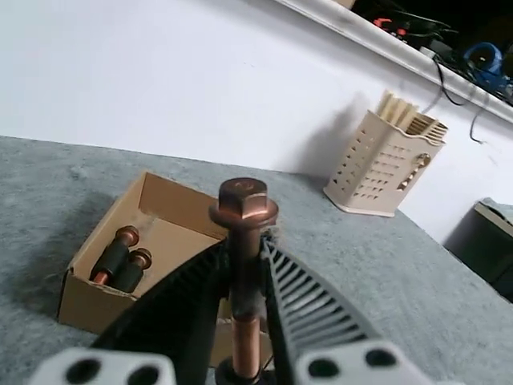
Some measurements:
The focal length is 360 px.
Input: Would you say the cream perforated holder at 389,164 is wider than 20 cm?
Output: No
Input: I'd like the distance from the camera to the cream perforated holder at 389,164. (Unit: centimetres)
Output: 62.2
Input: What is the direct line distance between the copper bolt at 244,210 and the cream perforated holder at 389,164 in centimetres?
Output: 56.3
